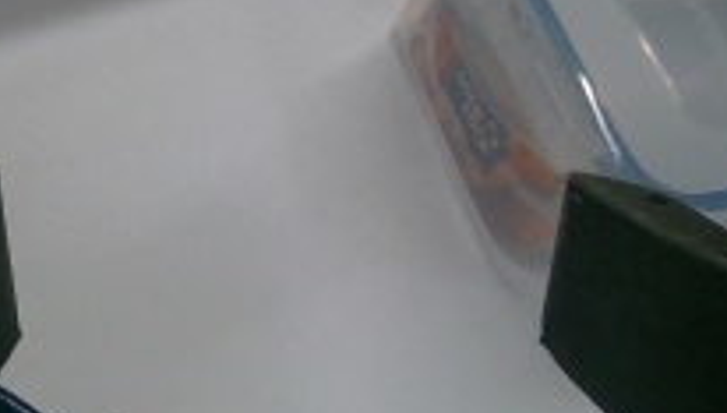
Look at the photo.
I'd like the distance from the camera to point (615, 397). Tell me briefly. About 10.1 centimeters.
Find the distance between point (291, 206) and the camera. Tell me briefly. Somewhere near 23.2 centimeters.
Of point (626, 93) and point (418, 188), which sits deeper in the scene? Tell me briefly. That's point (418, 188).
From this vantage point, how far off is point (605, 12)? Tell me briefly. Maybe 21.4 centimeters.
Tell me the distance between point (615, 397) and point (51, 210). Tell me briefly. I'd say 15.8 centimeters.
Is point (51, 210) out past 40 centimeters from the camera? No
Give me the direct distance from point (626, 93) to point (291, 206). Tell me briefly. Just about 9.4 centimeters.
